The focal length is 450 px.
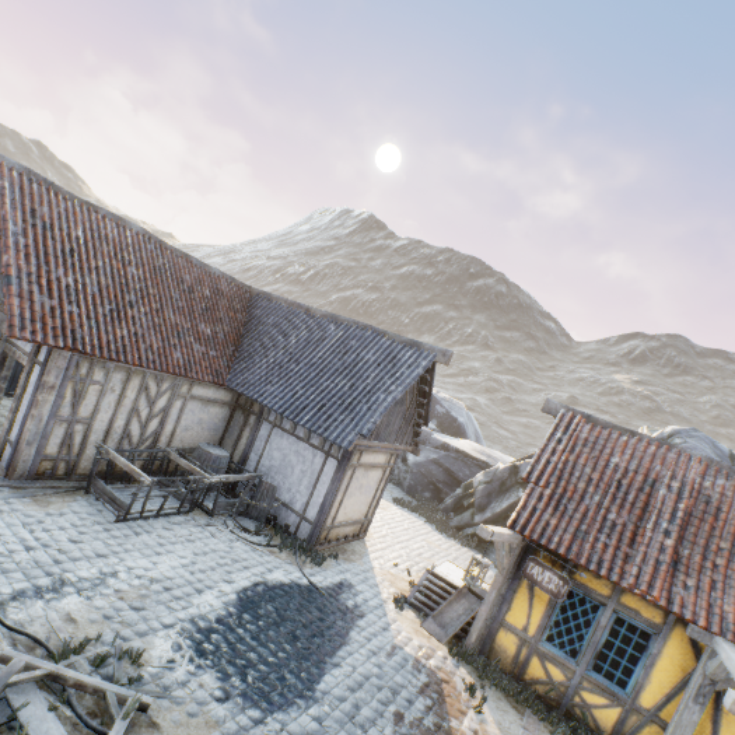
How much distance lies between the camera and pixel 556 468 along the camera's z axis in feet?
33.2

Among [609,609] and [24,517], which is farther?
[609,609]

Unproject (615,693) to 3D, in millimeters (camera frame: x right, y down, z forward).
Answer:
(4511, 5992, 8100)

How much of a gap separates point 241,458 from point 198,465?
1820 mm

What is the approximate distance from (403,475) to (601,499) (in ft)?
45.7

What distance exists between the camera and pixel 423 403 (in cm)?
1346

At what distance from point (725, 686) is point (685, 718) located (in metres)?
0.85

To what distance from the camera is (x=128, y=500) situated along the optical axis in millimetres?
9455

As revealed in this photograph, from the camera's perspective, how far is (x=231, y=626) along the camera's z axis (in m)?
7.02

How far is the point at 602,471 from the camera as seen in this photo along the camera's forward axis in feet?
32.8

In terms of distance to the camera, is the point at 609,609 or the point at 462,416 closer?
the point at 609,609

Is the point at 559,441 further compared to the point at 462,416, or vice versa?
the point at 462,416

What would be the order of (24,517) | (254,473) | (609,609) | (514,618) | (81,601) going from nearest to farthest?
(81,601) → (24,517) → (609,609) → (514,618) → (254,473)

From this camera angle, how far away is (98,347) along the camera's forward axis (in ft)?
29.9

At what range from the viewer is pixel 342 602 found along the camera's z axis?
9.26 m

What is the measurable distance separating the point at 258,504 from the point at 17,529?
4810 mm

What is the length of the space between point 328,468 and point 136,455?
4.65 m

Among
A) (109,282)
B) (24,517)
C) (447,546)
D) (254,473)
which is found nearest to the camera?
(24,517)

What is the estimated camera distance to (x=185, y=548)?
8.76 meters

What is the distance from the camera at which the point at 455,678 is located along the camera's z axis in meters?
8.28

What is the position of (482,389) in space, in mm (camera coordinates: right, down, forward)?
(17925, 3874, 72070)

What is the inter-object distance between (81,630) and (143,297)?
768 cm

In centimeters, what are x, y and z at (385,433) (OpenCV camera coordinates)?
(48, 189, 1248)
